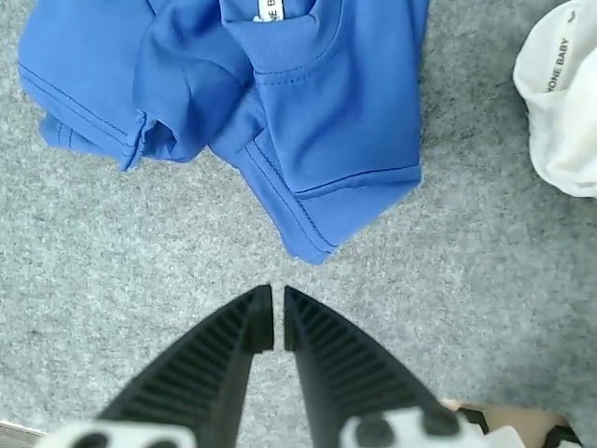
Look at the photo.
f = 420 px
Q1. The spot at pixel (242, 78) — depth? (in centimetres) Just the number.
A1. 20.4

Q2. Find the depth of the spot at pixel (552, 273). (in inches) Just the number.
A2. 9.1

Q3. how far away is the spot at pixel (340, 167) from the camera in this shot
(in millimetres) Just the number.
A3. 194

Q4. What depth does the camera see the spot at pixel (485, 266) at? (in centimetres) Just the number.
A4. 23.6

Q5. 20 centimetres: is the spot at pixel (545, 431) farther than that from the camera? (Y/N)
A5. Y

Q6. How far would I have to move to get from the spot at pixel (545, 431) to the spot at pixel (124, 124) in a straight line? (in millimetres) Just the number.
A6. 304

